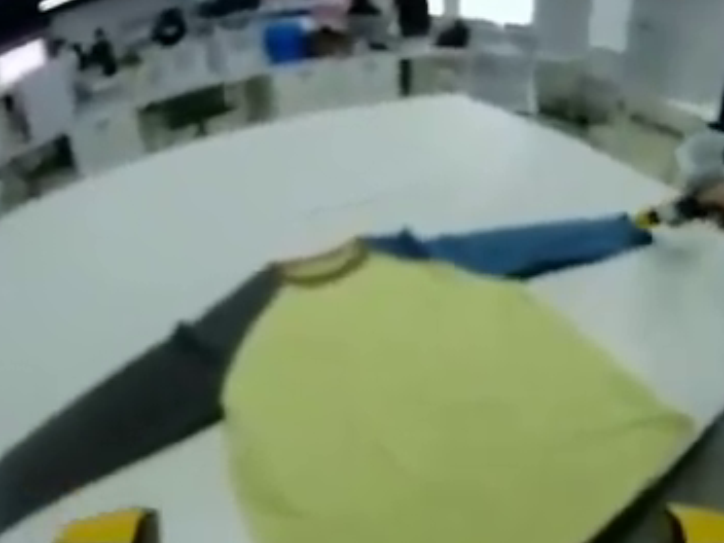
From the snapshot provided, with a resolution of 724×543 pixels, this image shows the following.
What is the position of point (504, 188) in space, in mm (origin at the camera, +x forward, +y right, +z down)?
(721, 243, -149)

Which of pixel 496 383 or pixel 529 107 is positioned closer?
pixel 496 383

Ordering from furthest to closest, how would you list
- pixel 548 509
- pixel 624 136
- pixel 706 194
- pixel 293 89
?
pixel 624 136 > pixel 293 89 > pixel 706 194 > pixel 548 509

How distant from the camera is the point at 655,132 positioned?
12.177ft

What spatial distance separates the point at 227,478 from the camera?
30.6 cm

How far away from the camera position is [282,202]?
2.316 feet

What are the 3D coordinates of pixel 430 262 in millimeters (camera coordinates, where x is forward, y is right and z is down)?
(526, 83, -12)

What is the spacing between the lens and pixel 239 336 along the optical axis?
1.447ft

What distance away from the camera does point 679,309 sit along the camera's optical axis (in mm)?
435

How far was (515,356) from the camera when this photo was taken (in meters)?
0.393

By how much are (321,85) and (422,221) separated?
6.825 ft

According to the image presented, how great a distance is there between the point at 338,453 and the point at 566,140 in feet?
3.133

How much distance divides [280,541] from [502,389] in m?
0.226

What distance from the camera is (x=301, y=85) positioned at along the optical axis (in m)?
2.360

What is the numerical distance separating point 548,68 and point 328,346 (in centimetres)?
349.8

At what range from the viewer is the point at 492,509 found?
0.881 ft

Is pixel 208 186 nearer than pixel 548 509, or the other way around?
pixel 548 509

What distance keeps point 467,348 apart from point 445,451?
0.391ft

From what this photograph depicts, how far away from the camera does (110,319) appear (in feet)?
1.584

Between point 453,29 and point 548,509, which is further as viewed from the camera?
point 453,29

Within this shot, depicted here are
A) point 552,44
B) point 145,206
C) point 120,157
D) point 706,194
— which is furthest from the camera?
point 552,44

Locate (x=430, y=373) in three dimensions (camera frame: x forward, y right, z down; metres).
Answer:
(0.383, 0.062, 0.091)

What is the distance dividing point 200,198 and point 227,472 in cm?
56.4
